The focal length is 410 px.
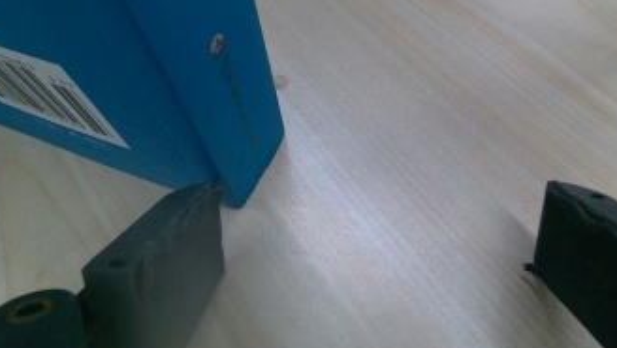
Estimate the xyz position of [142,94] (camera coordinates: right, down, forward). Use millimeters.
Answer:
(-29, -14, 75)

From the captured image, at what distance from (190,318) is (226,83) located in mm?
46

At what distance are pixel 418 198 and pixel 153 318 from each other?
0.073 m

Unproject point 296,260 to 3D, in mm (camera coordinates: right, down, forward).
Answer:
(-3, 22, 105)

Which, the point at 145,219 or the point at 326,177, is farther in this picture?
the point at 326,177

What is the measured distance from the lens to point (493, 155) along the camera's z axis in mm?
115

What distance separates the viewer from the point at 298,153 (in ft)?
0.397

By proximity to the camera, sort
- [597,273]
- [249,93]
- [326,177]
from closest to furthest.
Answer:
1. [597,273]
2. [249,93]
3. [326,177]

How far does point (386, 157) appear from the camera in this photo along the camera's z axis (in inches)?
4.63

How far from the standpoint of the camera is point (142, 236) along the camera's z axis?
0.226ft

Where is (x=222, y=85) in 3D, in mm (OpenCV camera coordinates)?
(-17, -18, 84)

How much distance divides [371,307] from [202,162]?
5.2 cm

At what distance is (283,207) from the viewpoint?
0.370ft

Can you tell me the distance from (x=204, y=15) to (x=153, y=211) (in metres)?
0.036

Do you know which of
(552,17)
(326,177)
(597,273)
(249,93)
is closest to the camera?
(597,273)

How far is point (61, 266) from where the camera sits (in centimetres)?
11.0

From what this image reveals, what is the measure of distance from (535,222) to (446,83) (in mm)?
52

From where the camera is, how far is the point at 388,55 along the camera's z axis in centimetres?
13.8

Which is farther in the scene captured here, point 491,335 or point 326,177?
point 326,177

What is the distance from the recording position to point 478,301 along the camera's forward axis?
3.76 inches

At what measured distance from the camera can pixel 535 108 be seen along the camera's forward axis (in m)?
0.122

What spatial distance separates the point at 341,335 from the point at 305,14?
0.366ft

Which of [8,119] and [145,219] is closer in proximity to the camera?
[145,219]
